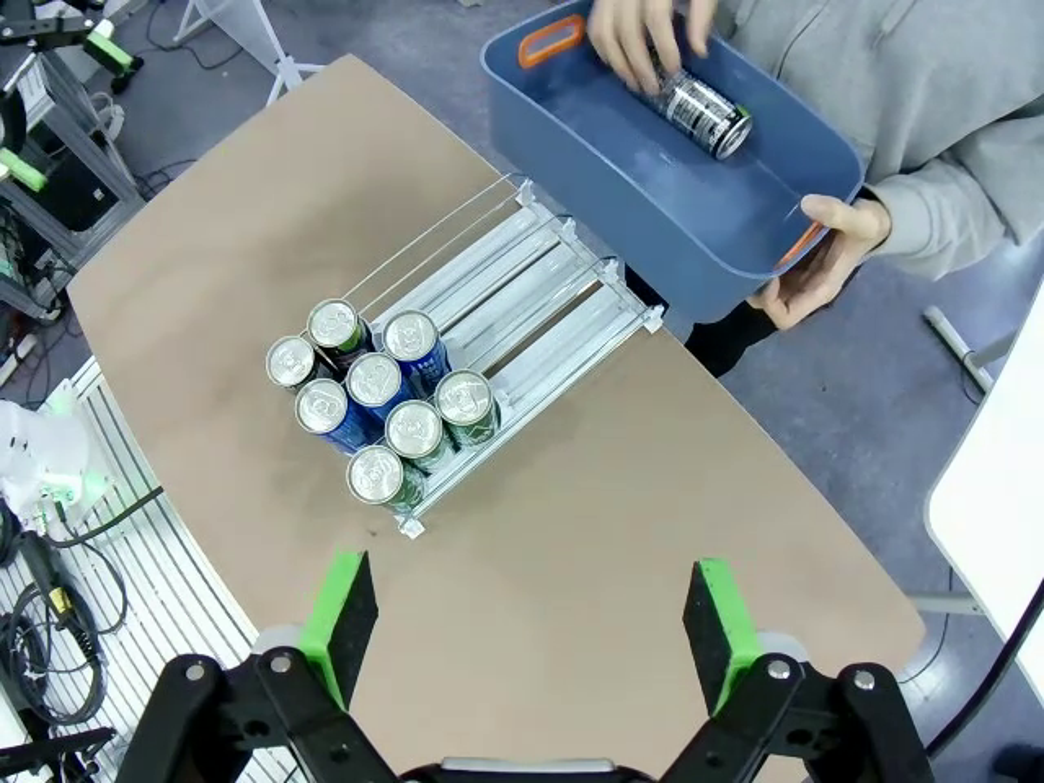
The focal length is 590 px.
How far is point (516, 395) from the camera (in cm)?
65.7
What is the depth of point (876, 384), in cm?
162.0
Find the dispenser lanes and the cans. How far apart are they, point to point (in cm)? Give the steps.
Dispenser lanes: pixel (522, 278), depth ≈ 69.0 cm
Cans: pixel (377, 410), depth ≈ 52.1 cm
Gap across the image ≈ 20.5 cm
Depth gap = 69.0 - 52.1 = 16.9 cm
Total distance = sqrt(gap across the image^2 + depth gap^2) = sqrt(20.5^2 + 16.9^2) = 26.6 cm
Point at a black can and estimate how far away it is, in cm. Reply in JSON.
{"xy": [702, 106], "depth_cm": 45.5}
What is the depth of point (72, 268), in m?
1.538
